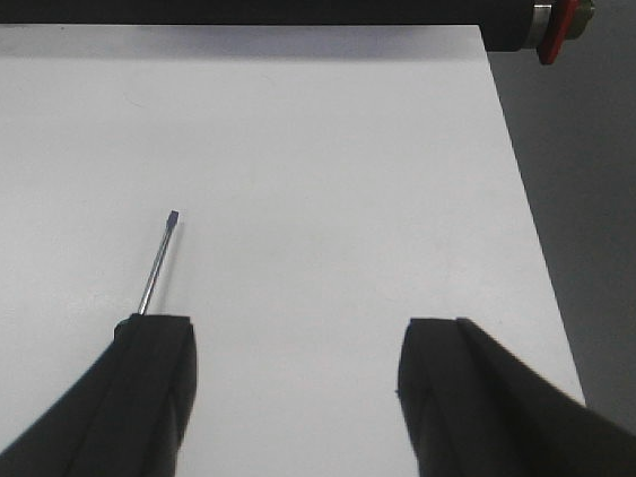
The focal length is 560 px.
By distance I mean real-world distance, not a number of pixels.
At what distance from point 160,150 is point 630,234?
126.8 cm

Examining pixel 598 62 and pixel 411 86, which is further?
pixel 598 62

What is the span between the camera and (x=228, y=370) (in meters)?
0.38

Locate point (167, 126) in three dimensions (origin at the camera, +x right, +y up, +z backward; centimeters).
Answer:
(-14.1, 10.6, -51.7)

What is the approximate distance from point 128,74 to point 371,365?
0.39 meters

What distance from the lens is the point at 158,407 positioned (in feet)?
0.28

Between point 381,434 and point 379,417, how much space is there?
0.01 meters

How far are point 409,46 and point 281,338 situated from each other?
1.168 ft

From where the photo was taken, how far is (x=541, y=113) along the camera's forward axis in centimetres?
164.5

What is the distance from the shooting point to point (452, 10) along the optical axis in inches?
23.80

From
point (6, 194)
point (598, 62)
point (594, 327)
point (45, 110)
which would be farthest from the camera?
point (598, 62)

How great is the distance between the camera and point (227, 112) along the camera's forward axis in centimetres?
52.8

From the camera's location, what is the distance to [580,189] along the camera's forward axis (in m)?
1.48

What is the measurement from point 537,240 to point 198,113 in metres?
0.32

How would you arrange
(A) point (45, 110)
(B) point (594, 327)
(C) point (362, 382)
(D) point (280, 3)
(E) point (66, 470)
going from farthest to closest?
(B) point (594, 327) > (D) point (280, 3) > (A) point (45, 110) > (C) point (362, 382) > (E) point (66, 470)

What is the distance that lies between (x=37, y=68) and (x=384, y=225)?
400mm

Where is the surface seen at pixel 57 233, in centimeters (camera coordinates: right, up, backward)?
(-20.8, 0.4, -44.4)

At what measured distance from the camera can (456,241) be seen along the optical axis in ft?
1.44

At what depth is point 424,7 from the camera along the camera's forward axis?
0.60 meters

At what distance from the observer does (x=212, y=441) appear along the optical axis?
0.35 meters

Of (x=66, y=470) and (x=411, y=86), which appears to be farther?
(x=411, y=86)

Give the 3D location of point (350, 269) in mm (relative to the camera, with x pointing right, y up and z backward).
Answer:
(24, -23, -424)

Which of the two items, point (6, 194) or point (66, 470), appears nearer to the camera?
point (66, 470)
